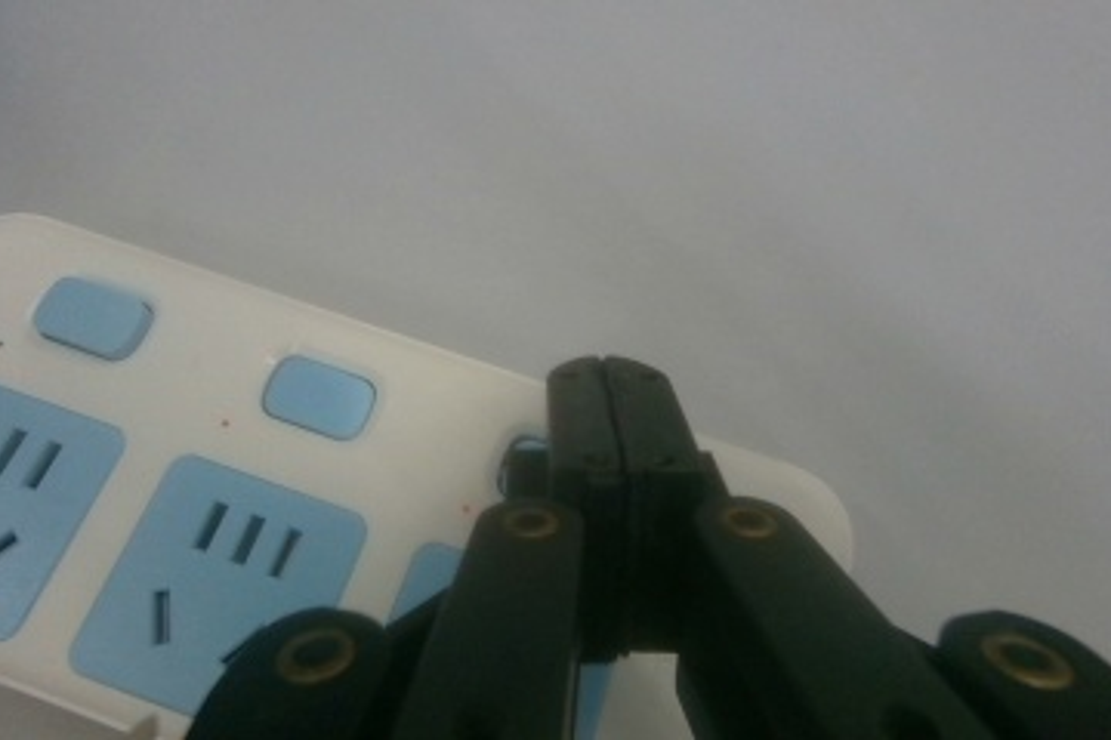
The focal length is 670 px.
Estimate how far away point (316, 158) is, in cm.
16.4
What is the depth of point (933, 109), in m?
0.181
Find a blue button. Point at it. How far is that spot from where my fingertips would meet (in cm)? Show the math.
Where the fingertips would meet: at (595, 408), depth ≈ 11.2 cm
Blue button: at (91, 316), depth ≈ 11.4 cm
Forward = object depth - fingertip depth = 11.4 - 11.2 = 0.2 cm
Right of the fingertips ≈ -8.6 cm
Down from the fingertips ≈ -1.6 cm
Distance = √(forward² + right² + down²) = √(0.2² + (-8.6)² + (-1.6)²) = 8.7 cm
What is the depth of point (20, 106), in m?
0.164
